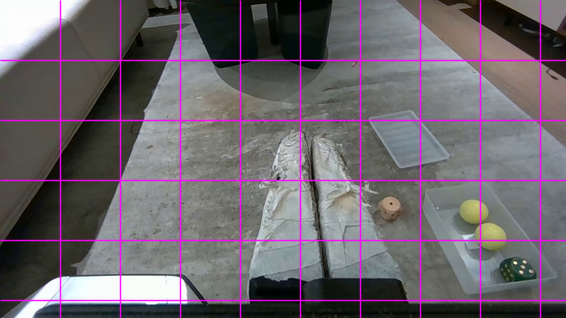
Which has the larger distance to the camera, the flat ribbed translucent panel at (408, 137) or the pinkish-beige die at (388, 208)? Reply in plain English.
Of the flat ribbed translucent panel at (408, 137) and the pinkish-beige die at (388, 208), the one farther from the camera is the flat ribbed translucent panel.

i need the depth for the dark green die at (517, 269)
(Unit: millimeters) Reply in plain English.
From the lens, the dark green die at (517, 269) is about 646 mm away.

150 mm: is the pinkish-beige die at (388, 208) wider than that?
No.

